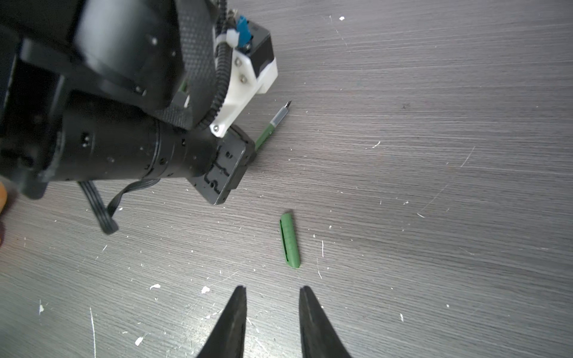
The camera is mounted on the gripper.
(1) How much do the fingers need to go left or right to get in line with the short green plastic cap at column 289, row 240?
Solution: About 0.6 in right, I think.
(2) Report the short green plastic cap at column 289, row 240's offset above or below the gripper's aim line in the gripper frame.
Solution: Shift 3.0 in down.
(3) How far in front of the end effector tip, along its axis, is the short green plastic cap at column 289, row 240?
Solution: 4.7 in or so.
